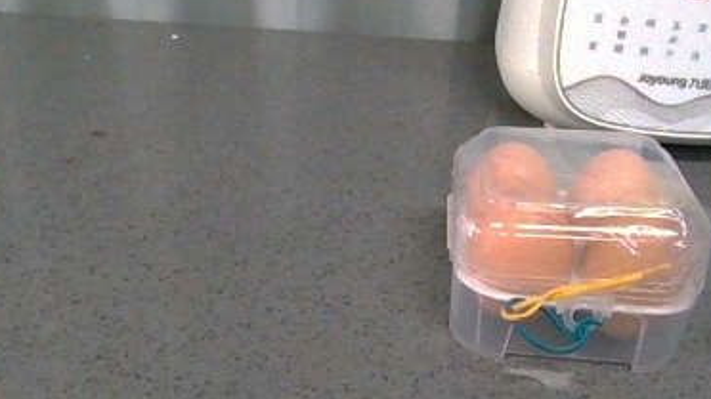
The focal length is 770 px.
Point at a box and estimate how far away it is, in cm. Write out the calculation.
Position in the image: (578, 230)
Endpoints: (448, 236), (707, 258)
Size in pixels = √((707 - 448)² + (258 - 236)²) = 260 px
Physical size ≈ 10.2 cm
Distance from the camera = focal length × physical size / size in pixels = 770 × 10.2 / 260 = 30.2 cm
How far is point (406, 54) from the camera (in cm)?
69.7
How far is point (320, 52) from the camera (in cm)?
69.2
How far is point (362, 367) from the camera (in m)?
0.31
